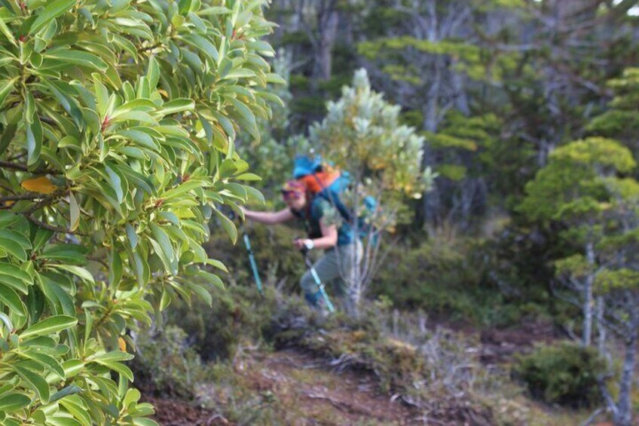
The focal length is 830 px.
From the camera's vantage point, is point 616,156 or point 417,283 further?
point 417,283

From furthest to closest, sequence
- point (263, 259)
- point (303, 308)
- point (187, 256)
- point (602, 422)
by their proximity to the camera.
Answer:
point (263, 259) > point (602, 422) > point (303, 308) > point (187, 256)

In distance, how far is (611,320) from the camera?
1086 cm

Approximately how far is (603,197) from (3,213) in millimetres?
9372

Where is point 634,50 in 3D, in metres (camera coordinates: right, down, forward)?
(5.63, -2.90, 14.89)

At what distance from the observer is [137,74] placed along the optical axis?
2734mm

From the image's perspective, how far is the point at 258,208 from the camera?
1123cm

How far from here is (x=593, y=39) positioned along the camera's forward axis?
1978 cm

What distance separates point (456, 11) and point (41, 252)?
17.6 meters

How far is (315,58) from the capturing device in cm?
1942

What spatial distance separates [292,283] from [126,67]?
7447 millimetres

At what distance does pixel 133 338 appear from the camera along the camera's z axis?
14.6ft

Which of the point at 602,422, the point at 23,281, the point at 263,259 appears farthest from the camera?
the point at 263,259

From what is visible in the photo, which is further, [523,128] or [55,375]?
[523,128]

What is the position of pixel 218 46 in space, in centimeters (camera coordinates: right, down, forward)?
(-34, -56, 282)

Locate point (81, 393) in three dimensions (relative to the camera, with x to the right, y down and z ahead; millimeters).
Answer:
(-726, 552, 2543)

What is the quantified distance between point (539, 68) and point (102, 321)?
15.4 meters

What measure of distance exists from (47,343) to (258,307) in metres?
5.09

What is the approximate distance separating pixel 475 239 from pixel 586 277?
501 cm

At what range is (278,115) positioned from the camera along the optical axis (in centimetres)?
1025

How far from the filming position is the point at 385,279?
41.4 feet

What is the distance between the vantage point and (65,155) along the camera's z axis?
88.0 inches

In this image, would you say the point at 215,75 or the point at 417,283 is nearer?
the point at 215,75
